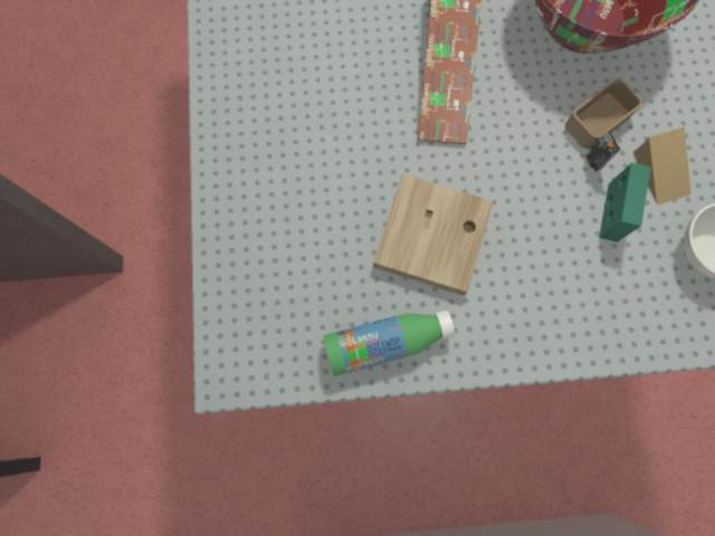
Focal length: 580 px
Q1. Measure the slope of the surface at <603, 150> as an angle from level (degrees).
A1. 89 degrees

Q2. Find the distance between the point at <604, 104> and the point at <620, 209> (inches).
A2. 7 inches

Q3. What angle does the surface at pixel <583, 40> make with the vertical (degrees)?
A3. 23 degrees

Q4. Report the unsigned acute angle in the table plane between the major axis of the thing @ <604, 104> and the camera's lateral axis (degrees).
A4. 38 degrees

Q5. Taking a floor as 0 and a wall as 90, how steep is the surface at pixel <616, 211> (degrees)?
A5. 86 degrees

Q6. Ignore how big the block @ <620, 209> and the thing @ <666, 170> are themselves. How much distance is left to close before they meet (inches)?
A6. 1 inch

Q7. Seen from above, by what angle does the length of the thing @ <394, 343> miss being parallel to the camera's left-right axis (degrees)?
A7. 15 degrees

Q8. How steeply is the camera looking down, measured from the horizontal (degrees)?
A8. 76 degrees

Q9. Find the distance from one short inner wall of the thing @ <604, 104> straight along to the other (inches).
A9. 3 inches

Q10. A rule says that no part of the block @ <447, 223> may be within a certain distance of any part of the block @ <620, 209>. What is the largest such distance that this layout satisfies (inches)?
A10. 5 inches

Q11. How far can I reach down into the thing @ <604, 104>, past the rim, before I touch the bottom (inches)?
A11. 1 inch

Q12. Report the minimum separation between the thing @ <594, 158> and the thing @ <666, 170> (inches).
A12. 2 inches

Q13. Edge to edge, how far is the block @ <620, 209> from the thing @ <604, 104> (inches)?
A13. 2 inches

